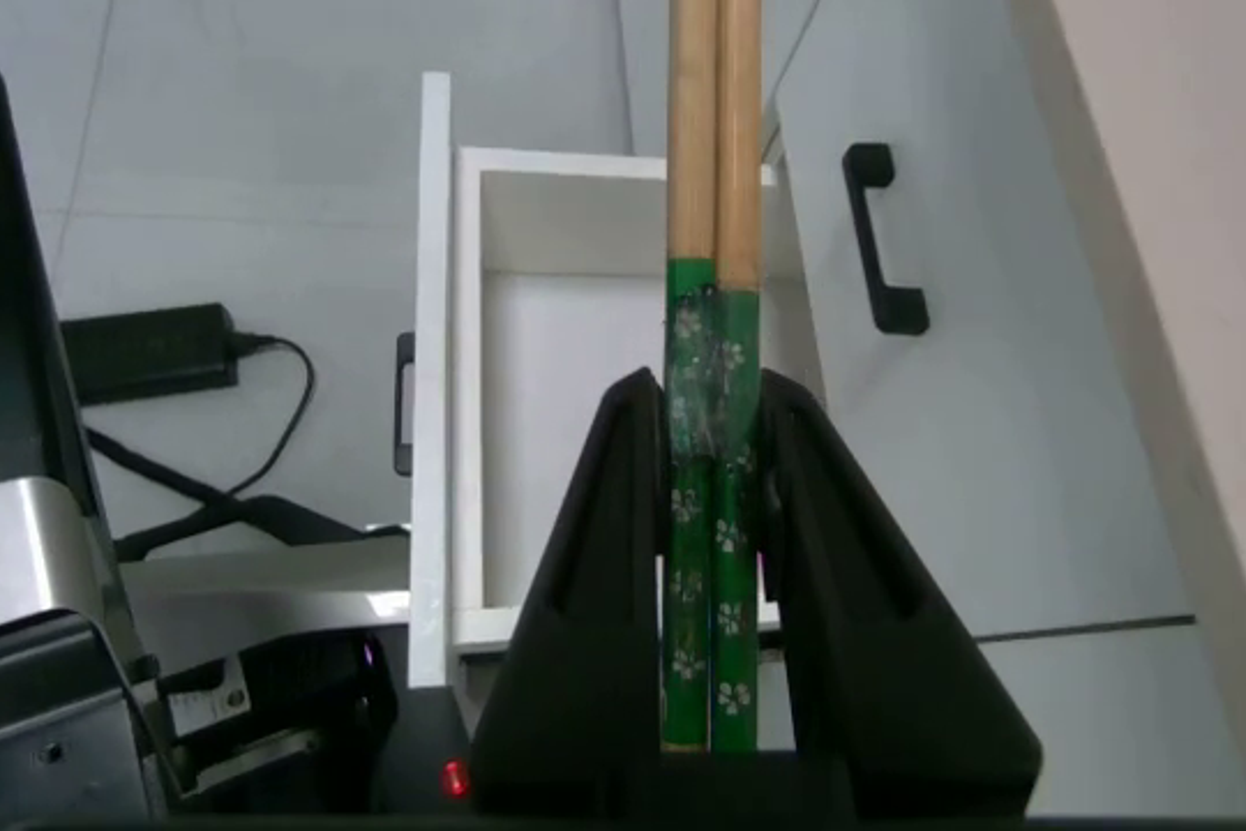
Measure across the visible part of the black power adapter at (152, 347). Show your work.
Real size ≈ 10.2 cm
Edge pixels: (148, 313), (158, 395)
Size in the image = sqrt((158 - 148)^2 + (395 - 313)^2) = 83 px
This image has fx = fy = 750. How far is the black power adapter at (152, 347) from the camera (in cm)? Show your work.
Distance = focal length * real size / size in the image = 750 * 10.2 / 83 = 92.2 cm
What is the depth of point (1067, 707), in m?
0.262
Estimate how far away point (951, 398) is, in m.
0.332
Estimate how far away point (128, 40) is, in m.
1.068
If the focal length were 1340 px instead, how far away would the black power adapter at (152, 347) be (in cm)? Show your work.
Distance = focal length * real size / size in the image = 1340 * 10.2 / 83 = 164.7 cm
